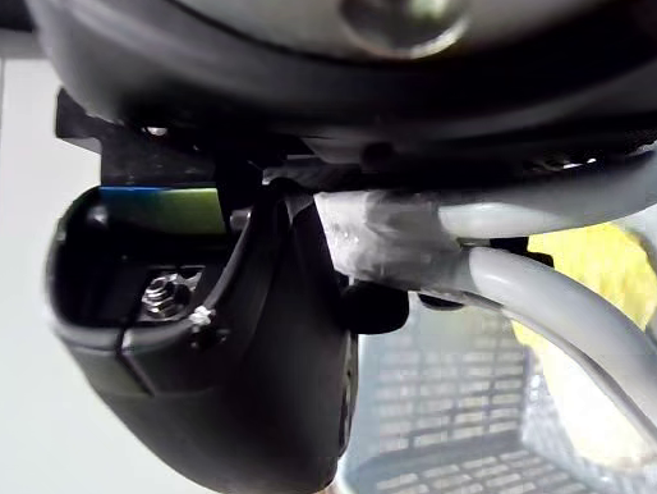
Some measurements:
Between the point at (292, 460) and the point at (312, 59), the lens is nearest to the point at (312, 59).
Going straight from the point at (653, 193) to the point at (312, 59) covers 2 inches.
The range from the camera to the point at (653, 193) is 2 inches.
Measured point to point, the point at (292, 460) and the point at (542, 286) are 2 inches apart.
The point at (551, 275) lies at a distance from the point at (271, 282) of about 2 inches.
